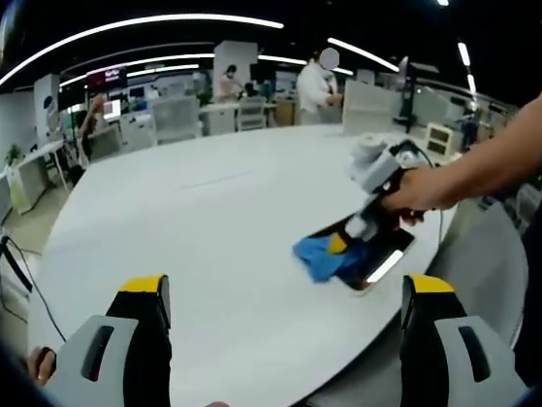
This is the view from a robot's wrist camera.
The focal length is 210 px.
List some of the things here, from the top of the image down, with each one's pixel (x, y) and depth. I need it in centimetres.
- computer monitor: [261, 72], 390.6 cm
- computer monitor: [139, 92], 416.0 cm
- green potted plant: [205, 97], 317.5 cm
- computer monitor: [111, 109], 197.3 cm
- gray office chair: [251, 116], 326.8 cm
- gray office chair: [174, 119], 169.4 cm
- white tape roll: [368, 146], 26.0 cm
- black tray: [382, 246], 37.4 cm
- blue cloth: [322, 265], 31.9 cm

